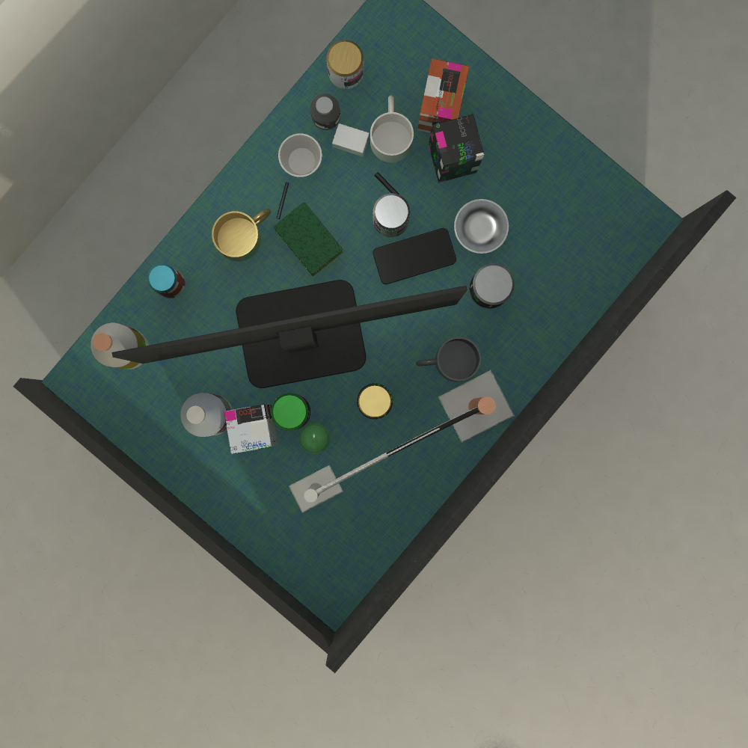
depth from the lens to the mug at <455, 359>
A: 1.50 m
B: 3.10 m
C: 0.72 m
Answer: B
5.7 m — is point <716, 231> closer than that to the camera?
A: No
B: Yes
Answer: B
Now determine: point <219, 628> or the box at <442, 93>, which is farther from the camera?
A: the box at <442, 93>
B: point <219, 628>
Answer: B
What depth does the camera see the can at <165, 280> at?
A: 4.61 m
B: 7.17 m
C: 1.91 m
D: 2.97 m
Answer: D
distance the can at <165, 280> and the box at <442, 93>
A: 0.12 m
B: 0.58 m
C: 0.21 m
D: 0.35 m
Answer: B
